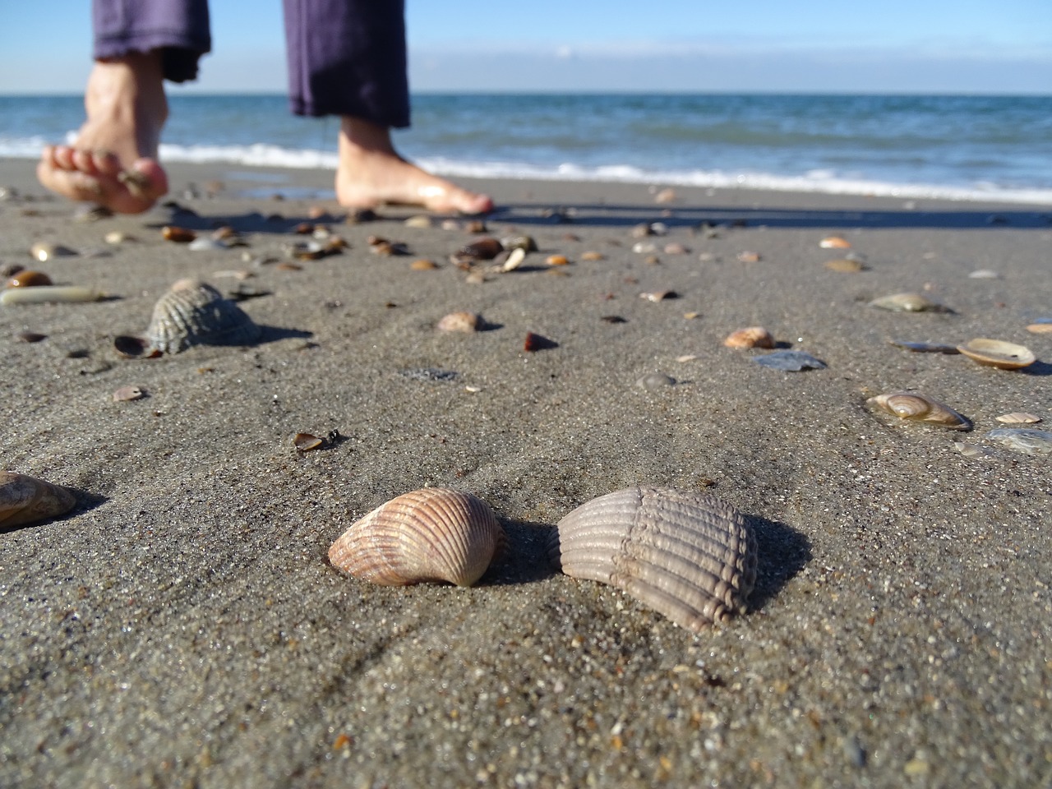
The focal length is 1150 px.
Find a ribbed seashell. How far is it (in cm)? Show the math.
Position in the image: (663, 551)
Edge pixels: (558, 526), (755, 574)
Size in pixels = √((755 − 558)² + (574 − 526)²) = 203 px
Real size ≈ 3.5 cm
Distance = focal length × real size ÷ size in pixels = 1150 × 3.5 ÷ 203 = 19.8 cm
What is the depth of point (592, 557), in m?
0.199
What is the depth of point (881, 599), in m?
0.194
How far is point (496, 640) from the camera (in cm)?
18.9
